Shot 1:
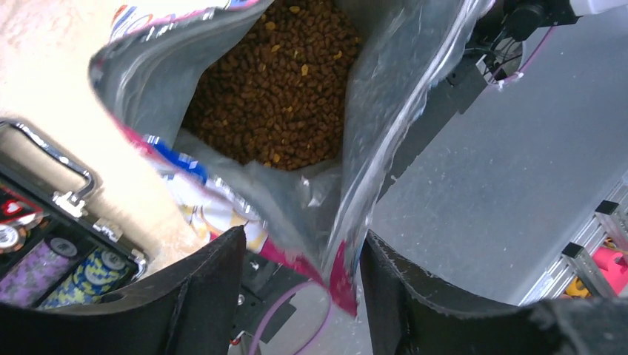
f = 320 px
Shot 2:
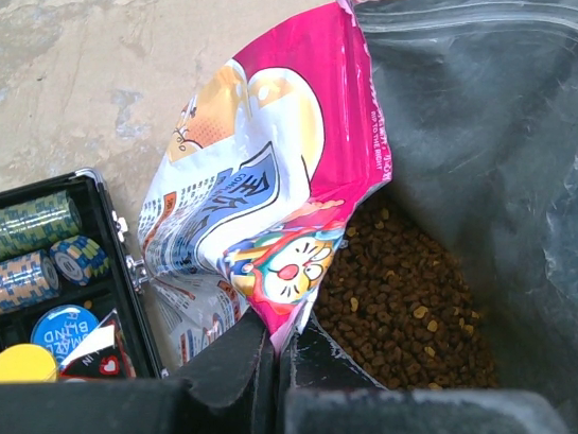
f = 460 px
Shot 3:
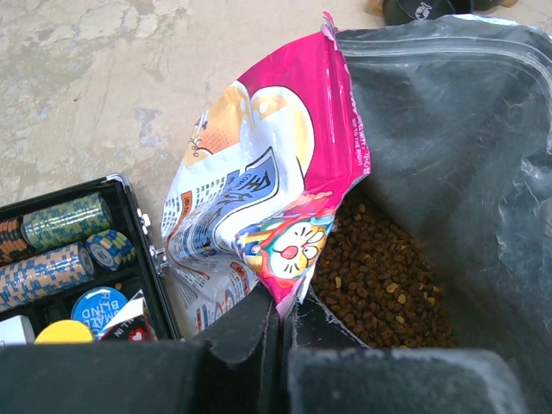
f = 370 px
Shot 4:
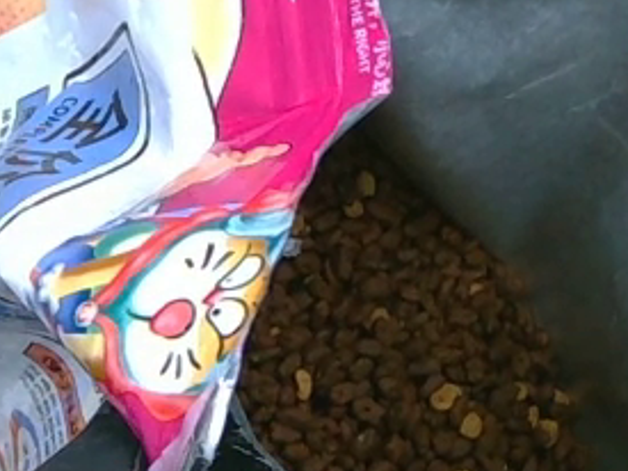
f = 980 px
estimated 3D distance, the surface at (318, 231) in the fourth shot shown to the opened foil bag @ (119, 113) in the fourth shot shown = 20.6 cm.
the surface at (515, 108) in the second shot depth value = 19.5 cm.
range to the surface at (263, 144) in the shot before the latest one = 16.0 cm.
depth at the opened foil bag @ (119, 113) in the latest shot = 14.0 cm.
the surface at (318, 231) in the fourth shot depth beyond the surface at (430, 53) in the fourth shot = 10.1 cm.
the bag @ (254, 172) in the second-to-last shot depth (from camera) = 16.2 cm.
